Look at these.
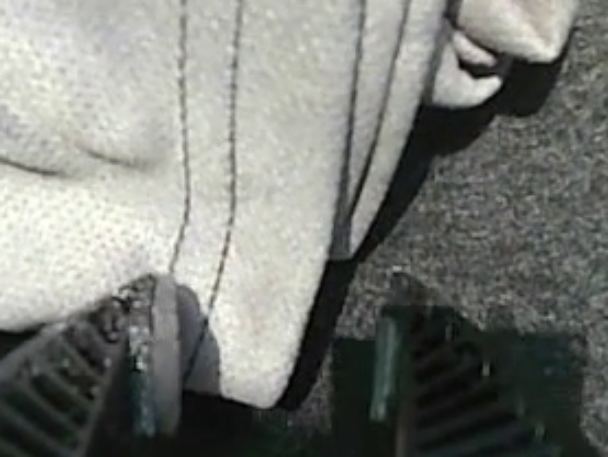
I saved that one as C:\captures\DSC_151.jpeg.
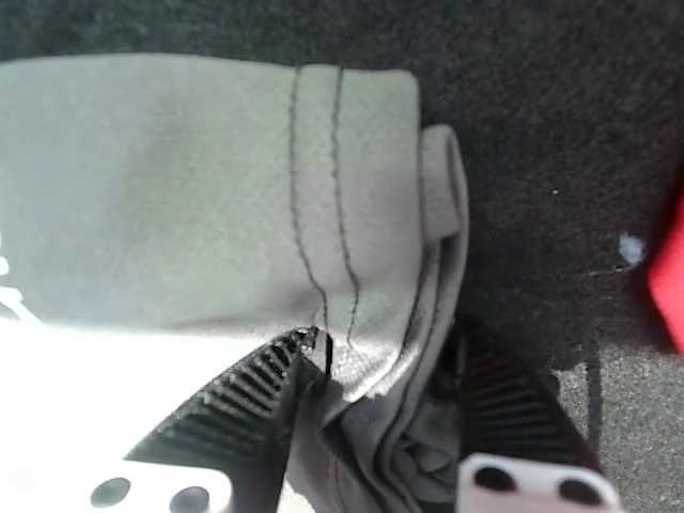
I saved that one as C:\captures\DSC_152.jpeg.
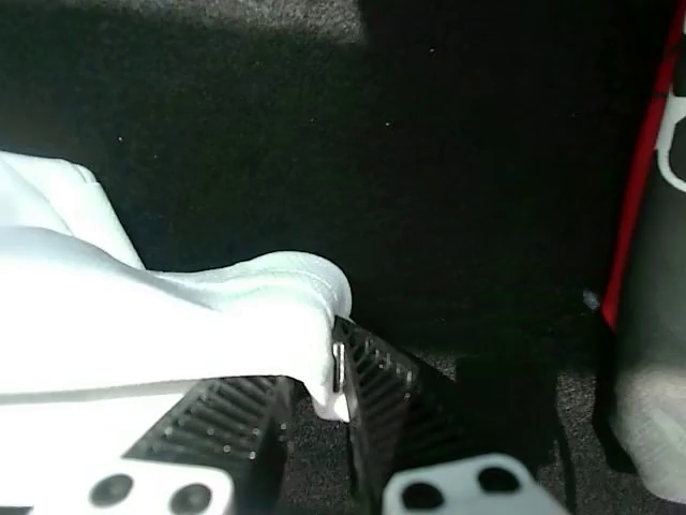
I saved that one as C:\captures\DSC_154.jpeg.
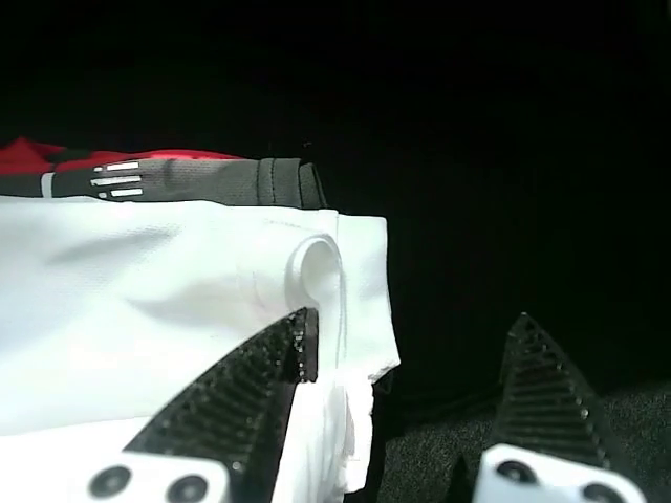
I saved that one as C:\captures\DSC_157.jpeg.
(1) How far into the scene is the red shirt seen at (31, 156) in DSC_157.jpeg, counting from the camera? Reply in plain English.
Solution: The red shirt seen at (31, 156) in DSC_157.jpeg lies at roughly 8.7 inches from the camera.
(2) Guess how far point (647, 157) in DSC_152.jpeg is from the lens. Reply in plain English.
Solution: The photo places point (647, 157) in DSC_152.jpeg at a depth of 3.7 inches.
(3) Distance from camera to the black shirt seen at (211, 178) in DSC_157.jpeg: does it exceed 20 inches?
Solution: No.
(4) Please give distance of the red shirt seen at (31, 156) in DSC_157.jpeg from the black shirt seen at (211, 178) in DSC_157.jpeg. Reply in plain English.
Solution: From the red shirt seen at (31, 156) in DSC_157.jpeg to the black shirt seen at (211, 178) in DSC_157.jpeg it is 3.5 inches.
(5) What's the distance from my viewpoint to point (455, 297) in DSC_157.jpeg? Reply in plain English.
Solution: The photo places point (455, 297) in DSC_157.jpeg at a depth of 11.2 inches.
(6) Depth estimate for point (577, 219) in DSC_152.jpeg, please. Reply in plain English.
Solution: The camera sees point (577, 219) in DSC_152.jpeg at a depth of 4.1 inches.
